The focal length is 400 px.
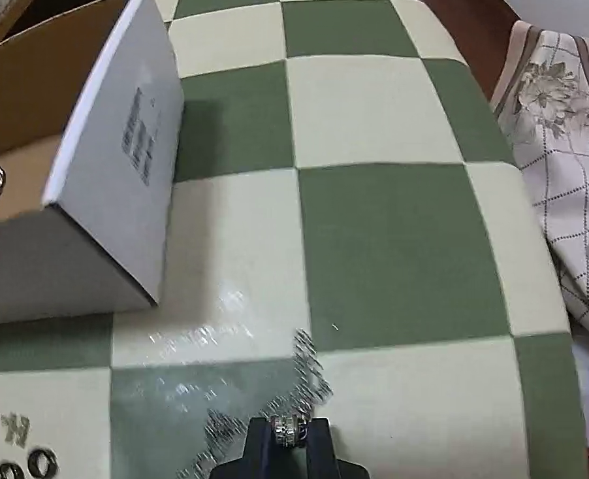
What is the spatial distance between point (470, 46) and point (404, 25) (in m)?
0.924

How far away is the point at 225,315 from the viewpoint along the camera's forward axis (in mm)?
142

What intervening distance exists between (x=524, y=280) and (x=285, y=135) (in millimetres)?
120

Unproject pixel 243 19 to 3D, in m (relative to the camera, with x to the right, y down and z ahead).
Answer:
(-0.032, -0.150, 0.241)

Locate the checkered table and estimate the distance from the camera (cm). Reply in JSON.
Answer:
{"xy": [396, 250], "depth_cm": 15.1}

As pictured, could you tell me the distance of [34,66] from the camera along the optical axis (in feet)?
0.528

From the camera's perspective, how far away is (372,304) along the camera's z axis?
14.1 cm

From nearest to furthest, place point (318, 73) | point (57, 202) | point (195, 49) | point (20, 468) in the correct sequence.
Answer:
point (57, 202) < point (20, 468) < point (318, 73) < point (195, 49)

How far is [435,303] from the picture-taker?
0.139 meters

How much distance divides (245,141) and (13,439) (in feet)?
0.546

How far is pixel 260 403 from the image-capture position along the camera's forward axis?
0.126 m

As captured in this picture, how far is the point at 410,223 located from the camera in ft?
0.512

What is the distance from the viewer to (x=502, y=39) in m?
0.981

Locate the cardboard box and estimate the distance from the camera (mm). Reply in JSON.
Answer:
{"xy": [108, 159], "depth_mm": 111}

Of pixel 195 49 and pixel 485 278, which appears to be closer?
pixel 485 278

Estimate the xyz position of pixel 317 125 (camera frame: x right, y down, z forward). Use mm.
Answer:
(11, -54, 185)

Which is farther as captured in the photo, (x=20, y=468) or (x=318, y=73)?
(x=318, y=73)

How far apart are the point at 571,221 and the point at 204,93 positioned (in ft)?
1.546

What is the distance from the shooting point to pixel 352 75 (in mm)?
202
